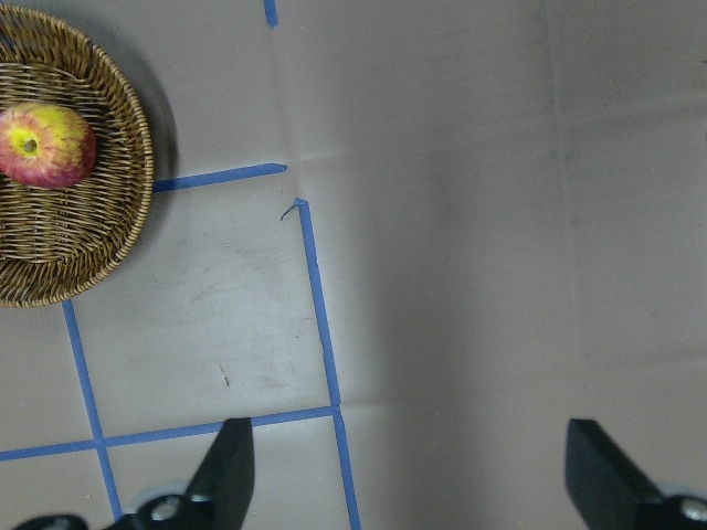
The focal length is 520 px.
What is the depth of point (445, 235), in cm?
47.0
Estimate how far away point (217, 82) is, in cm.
45.0
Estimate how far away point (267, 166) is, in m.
0.46
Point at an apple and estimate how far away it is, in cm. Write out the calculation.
Pixel: (48, 142)
Endpoints: (48, 104), (48, 187)
Apparent size = 187 − 104 = 83 px
Actual size ≈ 6.4 cm
Depth = focal length × actual size ÷ apparent size = 520 × 6.4 ÷ 83 = 40.1 cm
